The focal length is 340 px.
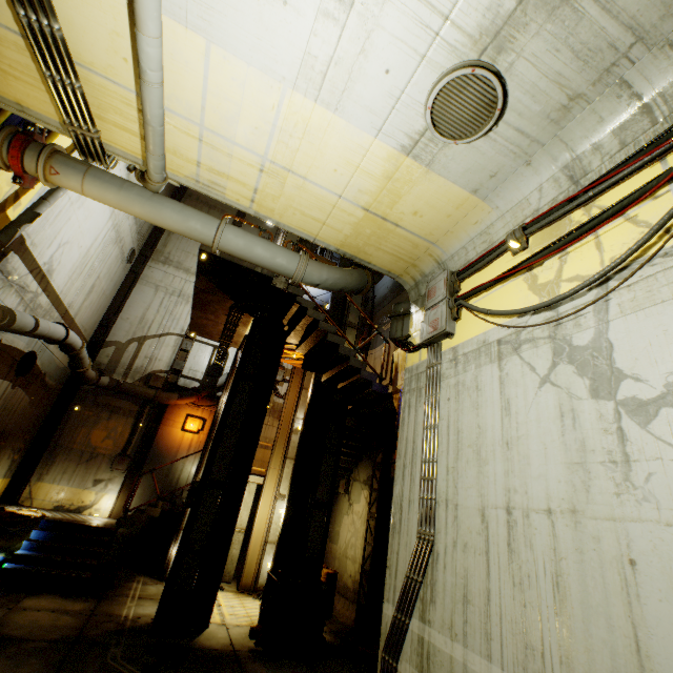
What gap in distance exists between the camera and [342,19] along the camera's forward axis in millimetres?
3242

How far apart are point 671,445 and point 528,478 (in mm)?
1160

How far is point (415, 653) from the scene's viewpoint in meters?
3.70

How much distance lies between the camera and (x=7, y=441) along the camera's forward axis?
1077cm

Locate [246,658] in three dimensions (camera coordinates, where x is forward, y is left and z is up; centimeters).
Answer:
(688, 184, -659)

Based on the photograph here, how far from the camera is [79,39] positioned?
3.80 metres

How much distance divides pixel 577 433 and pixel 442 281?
304cm

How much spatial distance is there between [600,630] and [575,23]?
16.0 feet

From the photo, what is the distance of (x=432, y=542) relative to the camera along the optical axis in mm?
3988

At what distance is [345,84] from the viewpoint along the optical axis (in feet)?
12.3

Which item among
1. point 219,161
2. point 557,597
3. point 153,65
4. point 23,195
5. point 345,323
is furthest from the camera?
point 345,323

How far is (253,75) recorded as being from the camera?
381 cm

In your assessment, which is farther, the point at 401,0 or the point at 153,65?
the point at 153,65

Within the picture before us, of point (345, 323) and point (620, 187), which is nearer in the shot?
point (620, 187)

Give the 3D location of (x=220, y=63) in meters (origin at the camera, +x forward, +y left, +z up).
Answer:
(3.77, 1.30, 3.05)

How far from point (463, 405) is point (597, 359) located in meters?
1.65

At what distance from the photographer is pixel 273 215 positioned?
5.66 m

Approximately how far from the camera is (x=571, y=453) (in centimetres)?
292

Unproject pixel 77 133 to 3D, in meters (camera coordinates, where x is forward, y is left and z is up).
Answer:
(4.72, 3.63, 2.85)

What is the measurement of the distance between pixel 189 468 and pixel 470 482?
45.3 ft

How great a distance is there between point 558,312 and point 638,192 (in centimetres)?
121

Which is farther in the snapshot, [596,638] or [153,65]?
[153,65]

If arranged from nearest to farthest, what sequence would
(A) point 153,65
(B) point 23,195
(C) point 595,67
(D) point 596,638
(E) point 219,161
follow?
(D) point 596,638
(C) point 595,67
(A) point 153,65
(E) point 219,161
(B) point 23,195
